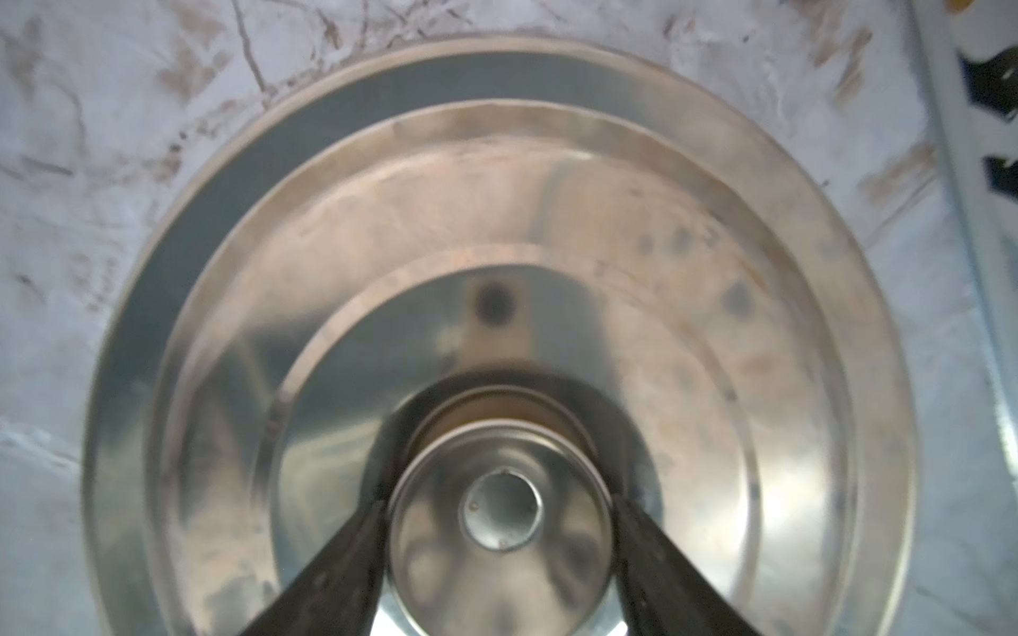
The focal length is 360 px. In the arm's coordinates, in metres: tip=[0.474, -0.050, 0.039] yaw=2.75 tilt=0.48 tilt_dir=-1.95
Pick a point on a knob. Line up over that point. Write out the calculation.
Knob: pixel (501, 512)
Spot straight below the gripper: (503, 519)
Error right in the image ≈ -0.001 m
Error up in the image ≈ 0.005 m
Image right, in the arm's axes = (cos(yaw), sin(yaw)) = (cos(2.75), sin(2.75)) = (-0.924, 0.382)
Image up, in the arm's axes = (-sin(yaw), cos(yaw)) = (-0.382, -0.924)
Move = error right × image right + error up × image up = -0.001 × (-0.924, 0.382) + 0.005 × (-0.382, -0.924) = (-0.001, -0.005) m
Goal = tip + move = (0.474, -0.050) + (-0.001, -0.005) = (0.473, -0.055) m
Distance to move = √((-0.001)² + (-0.005)²) = 0.005 m
Lined up before the move (within 0.02 m)? 0.005 < 0.02, so yes
